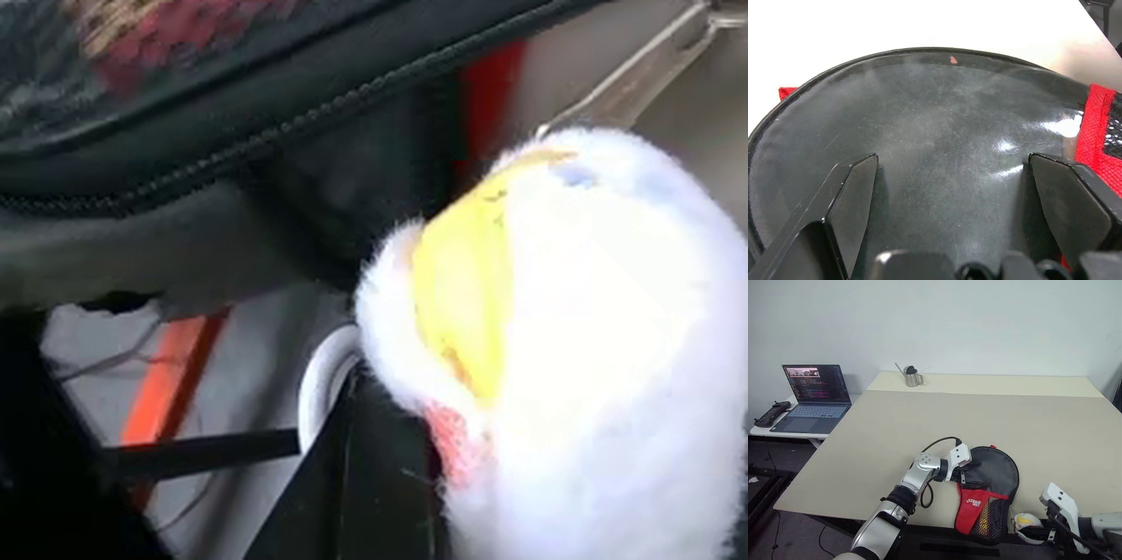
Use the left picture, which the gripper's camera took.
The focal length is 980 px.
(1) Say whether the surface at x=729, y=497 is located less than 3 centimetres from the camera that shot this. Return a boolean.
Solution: False
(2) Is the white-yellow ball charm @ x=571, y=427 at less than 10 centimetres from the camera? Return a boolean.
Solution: True
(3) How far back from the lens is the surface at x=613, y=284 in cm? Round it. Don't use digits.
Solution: Six centimetres
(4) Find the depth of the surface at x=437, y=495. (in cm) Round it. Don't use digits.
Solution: Seven centimetres
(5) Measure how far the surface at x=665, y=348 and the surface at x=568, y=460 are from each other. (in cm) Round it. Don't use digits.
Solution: One centimetre
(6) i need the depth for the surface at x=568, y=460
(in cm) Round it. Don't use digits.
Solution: Six centimetres
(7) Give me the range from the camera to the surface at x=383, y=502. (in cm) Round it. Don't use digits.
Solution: Seven centimetres
